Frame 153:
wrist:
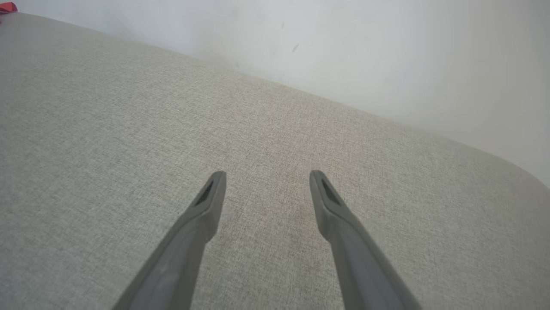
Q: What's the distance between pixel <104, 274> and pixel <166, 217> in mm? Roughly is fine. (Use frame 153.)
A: about 42 mm
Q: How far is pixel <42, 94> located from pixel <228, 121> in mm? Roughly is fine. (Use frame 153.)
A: about 178 mm
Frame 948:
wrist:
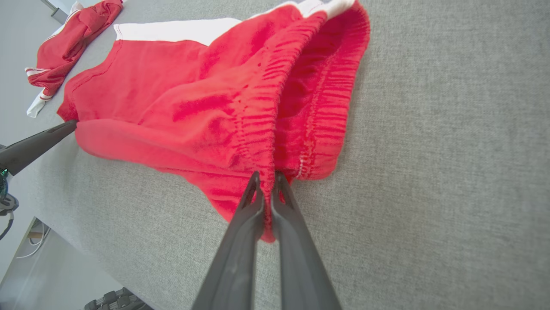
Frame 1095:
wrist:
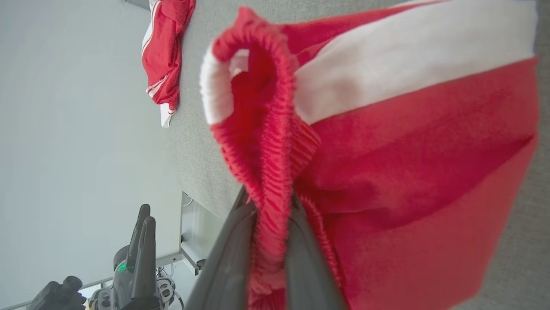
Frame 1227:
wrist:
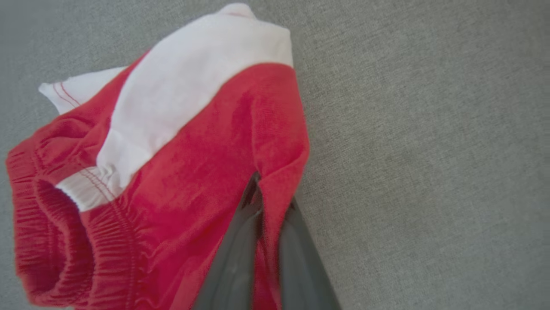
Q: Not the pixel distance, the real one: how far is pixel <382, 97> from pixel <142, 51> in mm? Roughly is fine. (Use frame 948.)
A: about 252 mm
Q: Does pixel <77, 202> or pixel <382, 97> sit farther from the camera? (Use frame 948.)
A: pixel <77, 202>
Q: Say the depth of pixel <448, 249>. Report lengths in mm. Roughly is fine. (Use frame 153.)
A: about 153 mm
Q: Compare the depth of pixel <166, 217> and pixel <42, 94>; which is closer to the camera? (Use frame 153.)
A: pixel <166, 217>
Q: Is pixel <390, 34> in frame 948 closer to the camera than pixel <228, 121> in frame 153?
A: yes
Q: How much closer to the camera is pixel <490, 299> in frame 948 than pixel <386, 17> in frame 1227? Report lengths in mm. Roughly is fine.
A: 43 mm
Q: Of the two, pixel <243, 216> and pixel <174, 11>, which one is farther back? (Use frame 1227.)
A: pixel <174, 11>
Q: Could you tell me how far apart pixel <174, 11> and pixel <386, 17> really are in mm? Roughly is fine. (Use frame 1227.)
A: about 134 mm
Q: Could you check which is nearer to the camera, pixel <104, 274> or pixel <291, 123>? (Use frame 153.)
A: pixel <104, 274>
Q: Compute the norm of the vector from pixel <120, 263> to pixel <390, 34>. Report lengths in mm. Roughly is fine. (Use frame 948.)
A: about 271 mm
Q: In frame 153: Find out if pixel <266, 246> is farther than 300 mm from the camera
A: no
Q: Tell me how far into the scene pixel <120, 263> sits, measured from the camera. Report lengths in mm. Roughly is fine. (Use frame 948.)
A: about 178 mm
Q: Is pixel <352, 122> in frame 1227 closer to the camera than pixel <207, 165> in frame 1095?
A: yes
